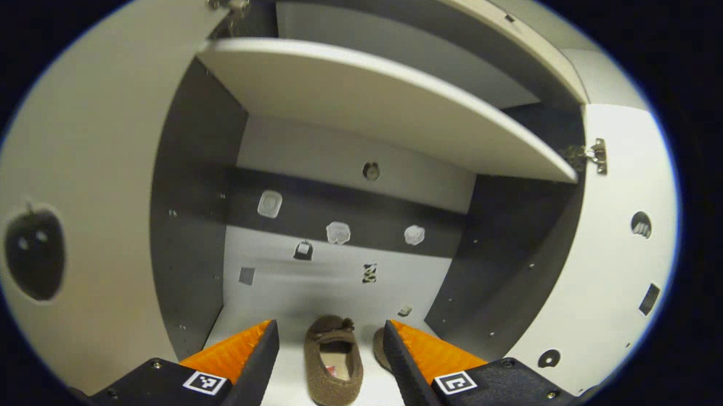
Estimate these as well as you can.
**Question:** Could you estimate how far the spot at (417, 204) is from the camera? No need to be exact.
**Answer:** It's roughly 46 centimetres from the lens.

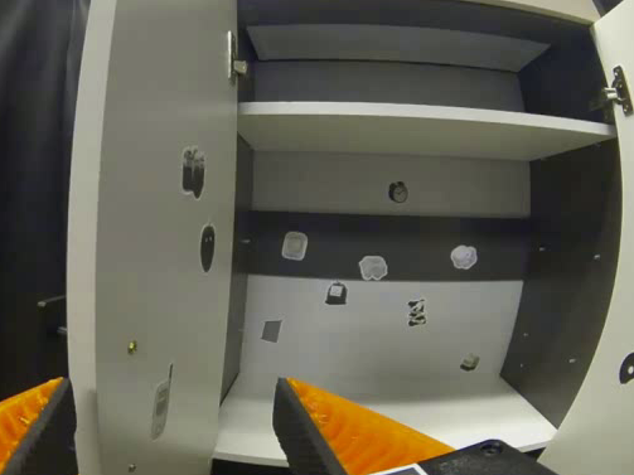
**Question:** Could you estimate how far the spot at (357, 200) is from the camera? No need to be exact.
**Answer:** It's roughly 66 centimetres from the lens.

